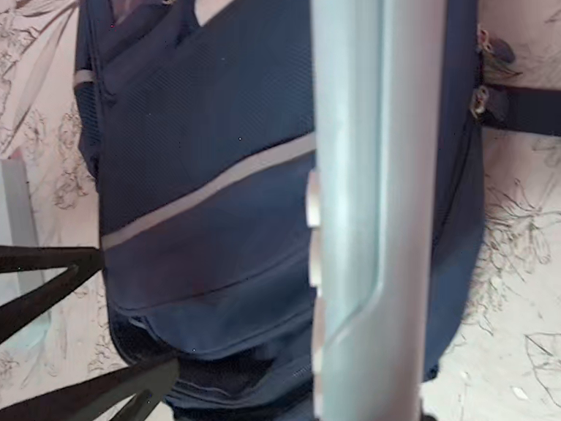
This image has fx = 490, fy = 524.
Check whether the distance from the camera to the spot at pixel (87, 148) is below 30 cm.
No

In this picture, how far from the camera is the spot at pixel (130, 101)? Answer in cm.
I'd estimate 37.6 cm.

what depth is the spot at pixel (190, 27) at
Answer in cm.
34.8 cm.

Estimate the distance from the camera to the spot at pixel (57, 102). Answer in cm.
Looks like 60.2 cm.

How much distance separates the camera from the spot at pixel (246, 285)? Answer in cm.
Roughly 27.0 cm from the viewpoint.

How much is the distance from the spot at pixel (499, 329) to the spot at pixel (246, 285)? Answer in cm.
Straight line: 13.9 cm.

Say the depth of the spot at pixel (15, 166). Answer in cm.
Somewhere near 64.7 cm.

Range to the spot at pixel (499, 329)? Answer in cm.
I'd say 26.2 cm.

